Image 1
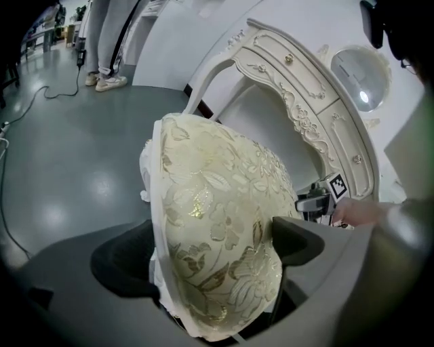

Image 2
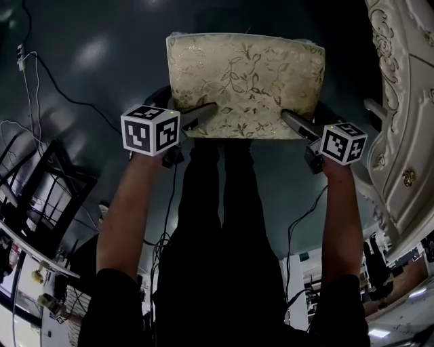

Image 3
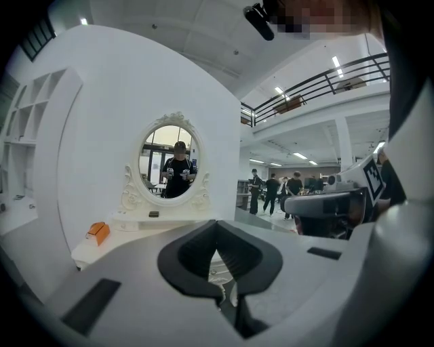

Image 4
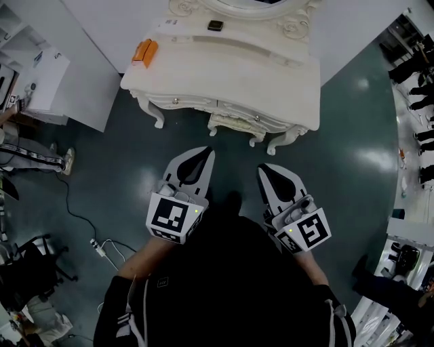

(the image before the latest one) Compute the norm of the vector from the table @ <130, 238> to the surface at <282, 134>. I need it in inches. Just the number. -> 132.9
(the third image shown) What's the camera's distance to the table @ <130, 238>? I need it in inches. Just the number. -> 16.7
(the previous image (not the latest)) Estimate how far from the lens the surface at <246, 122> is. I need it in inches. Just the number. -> 126.6
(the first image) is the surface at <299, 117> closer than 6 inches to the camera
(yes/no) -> no
